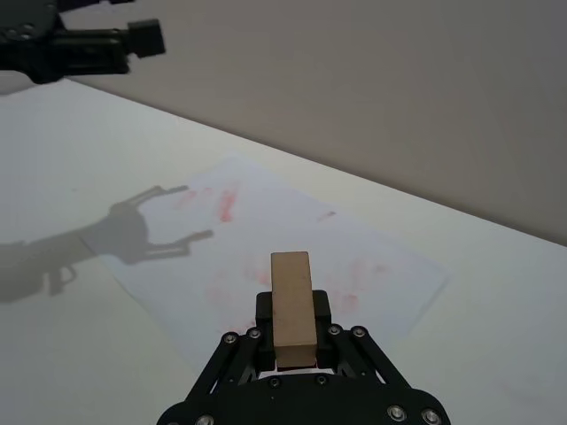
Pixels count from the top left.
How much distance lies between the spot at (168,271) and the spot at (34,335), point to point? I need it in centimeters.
11.4 cm
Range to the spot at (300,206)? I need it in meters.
0.389 m
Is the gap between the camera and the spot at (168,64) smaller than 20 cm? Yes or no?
no
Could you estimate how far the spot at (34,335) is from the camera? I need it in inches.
11.0 in
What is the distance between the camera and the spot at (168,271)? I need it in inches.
12.8 in
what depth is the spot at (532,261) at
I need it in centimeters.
32.7 cm
